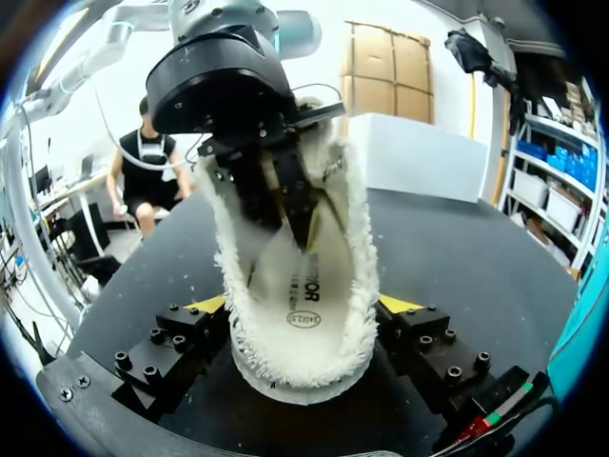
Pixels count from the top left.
Question: Of the spot at pixel (225, 389) and the spot at pixel (269, 173), which lies nearer to the camera? Answer in a sentence.
Answer: Out of the spot at pixel (225, 389) and the spot at pixel (269, 173), closest to the camera is the spot at pixel (225, 389).

Question: depth of the spot at pixel (384, 78)
Answer in a sentence.
Answer: The distance between the lens and the spot at pixel (384, 78) is 44.5 inches.

Question: Of the two, the spot at pixel (364, 301) and the spot at pixel (206, 244), which one is farther back? Answer in a sentence.
Answer: Between the spot at pixel (206, 244) and the spot at pixel (364, 301), the one that lies farther from the camera is the spot at pixel (206, 244).

